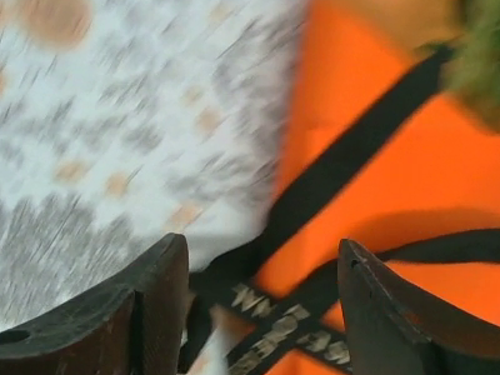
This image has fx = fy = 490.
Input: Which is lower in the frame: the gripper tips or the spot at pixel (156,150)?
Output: In the frame, the gripper tips appear lower than the spot at pixel (156,150).
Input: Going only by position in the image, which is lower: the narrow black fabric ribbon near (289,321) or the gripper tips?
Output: In the image, the narrow black fabric ribbon near (289,321) appears lower than the gripper tips.
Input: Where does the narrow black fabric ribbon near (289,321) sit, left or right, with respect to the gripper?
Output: Looks like right.
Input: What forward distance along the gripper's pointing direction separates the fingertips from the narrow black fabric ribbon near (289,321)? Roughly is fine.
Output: About 2in, forward only.
